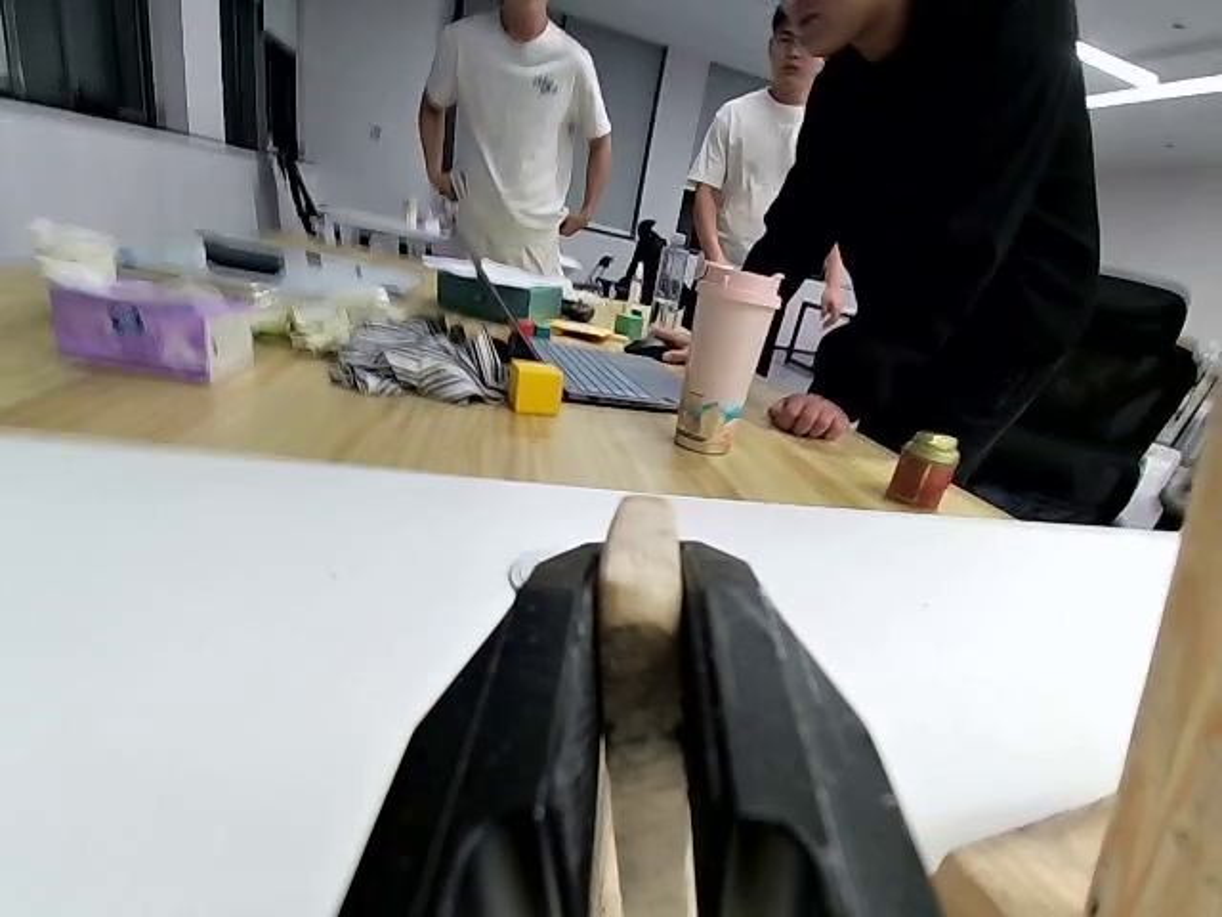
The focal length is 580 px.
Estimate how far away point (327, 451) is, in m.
0.399
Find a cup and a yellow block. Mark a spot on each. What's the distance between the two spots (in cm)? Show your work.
Cup: at (739, 300), depth ≈ 52.8 cm
Yellow block: at (537, 383), depth ≈ 55.3 cm
Difference in the image plane ≈ 20.2 cm
Depth difference = 55.3 − 52.8 = 2.5 cm
Distance = √(difference in the image plane² + depth difference²) = √(20.2² + 2.5²) = 20.4 cm
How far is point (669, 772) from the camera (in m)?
0.082
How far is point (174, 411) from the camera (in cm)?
40.4
